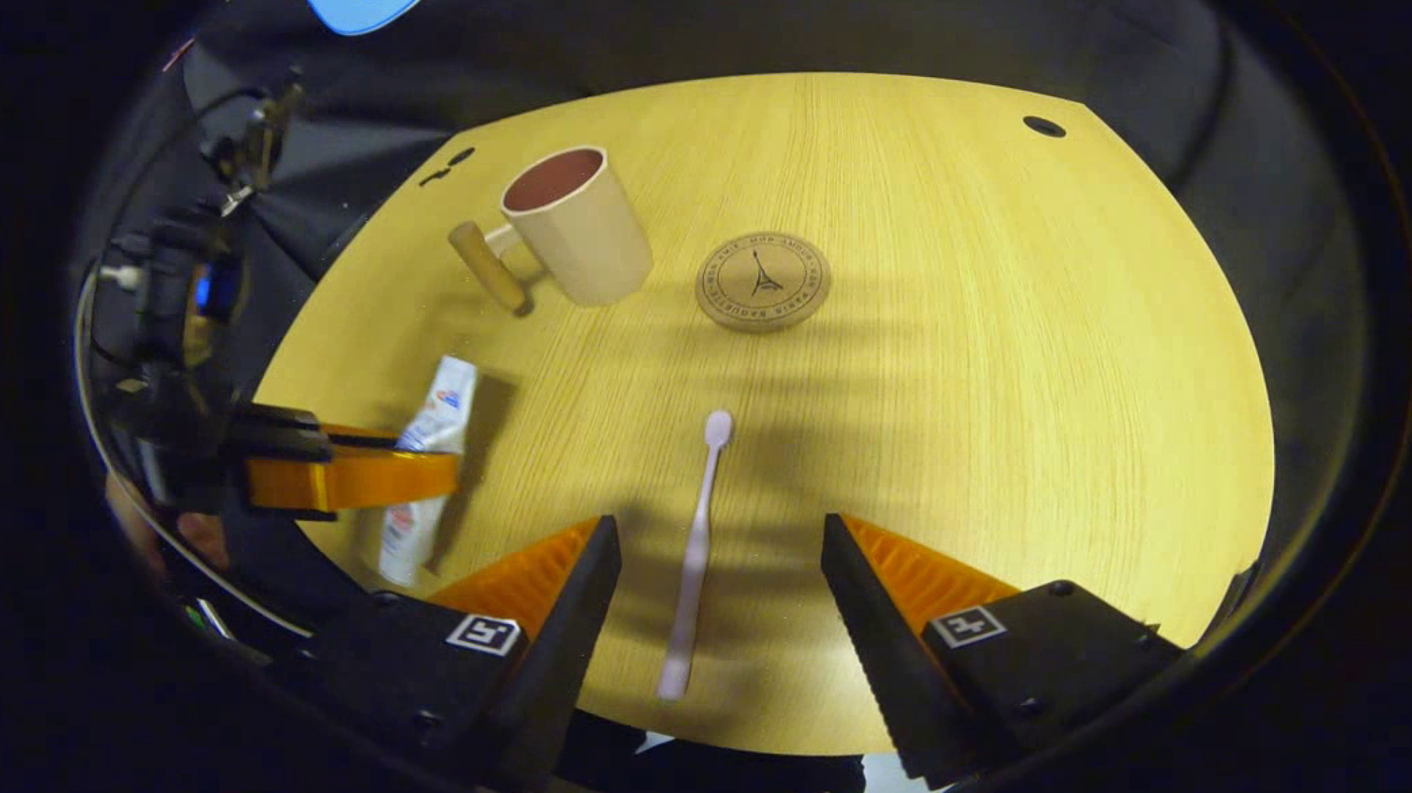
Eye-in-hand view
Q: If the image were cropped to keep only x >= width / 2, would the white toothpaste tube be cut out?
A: yes
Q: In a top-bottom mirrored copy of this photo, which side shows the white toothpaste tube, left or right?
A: left
